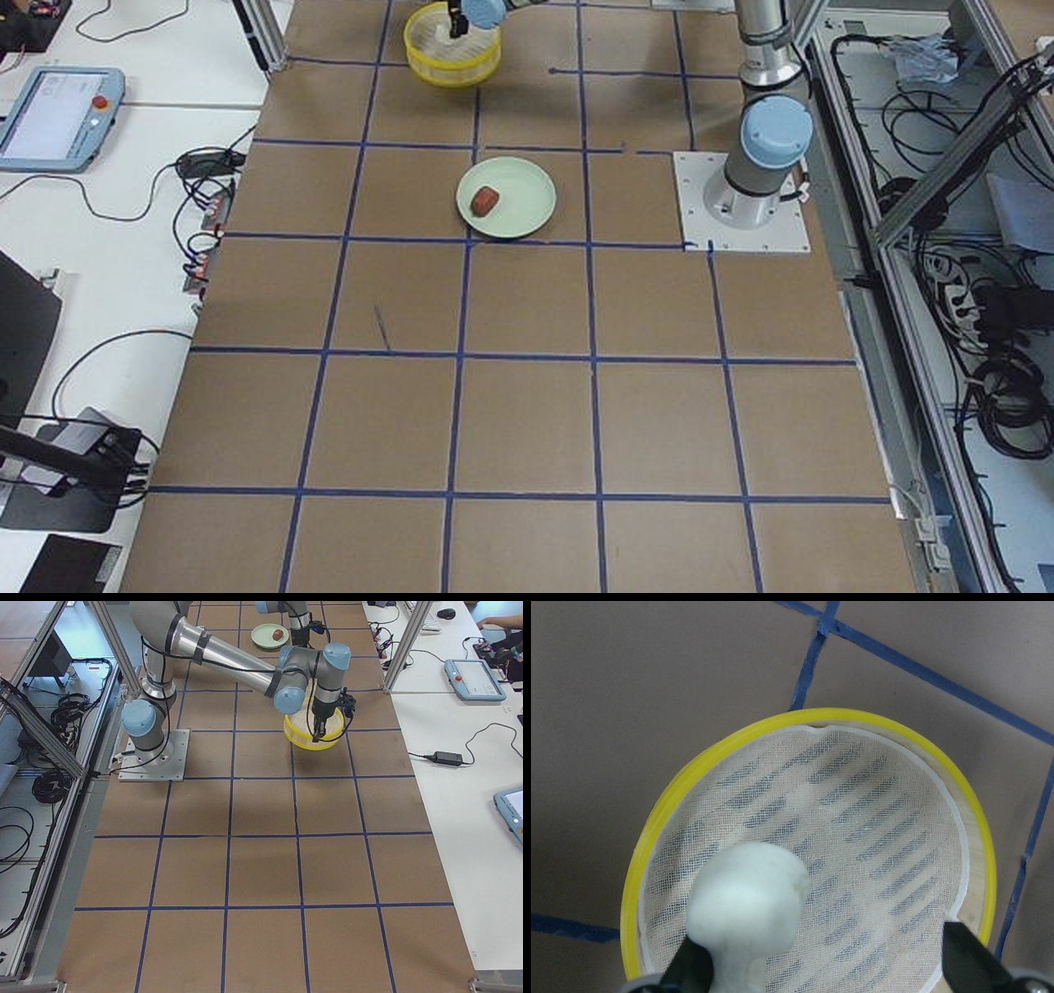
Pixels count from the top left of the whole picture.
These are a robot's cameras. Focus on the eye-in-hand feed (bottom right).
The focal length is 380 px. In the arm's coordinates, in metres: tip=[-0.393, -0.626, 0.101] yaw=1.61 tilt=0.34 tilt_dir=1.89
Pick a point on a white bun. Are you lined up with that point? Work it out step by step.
White bun: at (748, 904)
Where the gripper would land: (764, 881)
Offset right in the picture ≈ -0.031 m
Offset up in the picture ≈ 0.016 m (measured in the arm's xy plane; from this camera angle, the point appears below the landing spot)
Picture right, in the arm's axes = (cos(yaw), sin(yaw)) = (cos(1.61), sin(1.61)) = (-0.039, 0.999)
Picture up, in the arm's axes = (-sin(yaw), cos(yaw)) = (-0.999, -0.039)
Move = offset right × picture right + offset up × picture up = -0.031 × (-0.039, 0.999) + 0.016 × (-0.999, -0.039) = (-0.015, -0.032) m
Target = tip + move = (-0.393, -0.626) + (-0.015, -0.032) = (-0.408, -0.658) m
Length of the move = √((-0.015)² + (-0.032)²) = 0.035 m
Lined up (within 0.02 m)? 0.035 ≥ 0.02, so no
